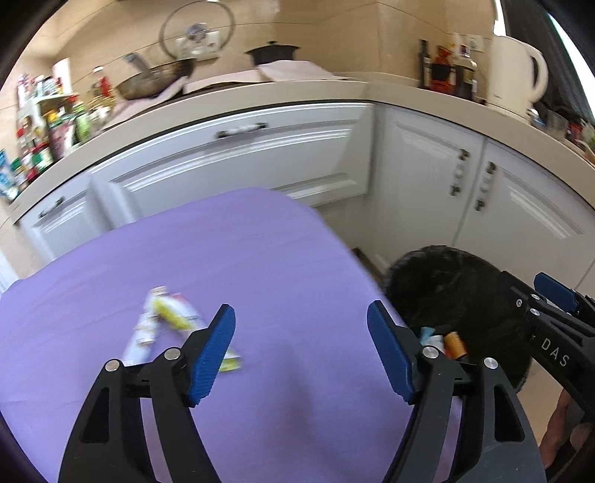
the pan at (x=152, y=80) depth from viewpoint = 0.431 m
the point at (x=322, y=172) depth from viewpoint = 0.630 m
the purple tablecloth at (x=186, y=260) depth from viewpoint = 0.239 m
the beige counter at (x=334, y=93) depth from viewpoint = 0.517 m
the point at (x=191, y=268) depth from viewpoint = 0.229 m
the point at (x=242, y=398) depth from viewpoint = 0.131 m
